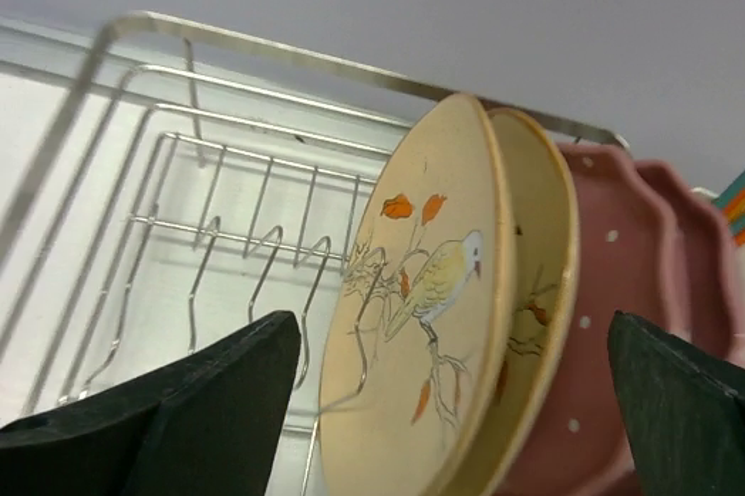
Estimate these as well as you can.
How far to the left or right of where the gripper is pointing is the dish rack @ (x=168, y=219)? -> It comes to 18.3 cm to the left.
In the direction the gripper is pointing, how far off is the dish rack? -> Around 16.5 cm to go.
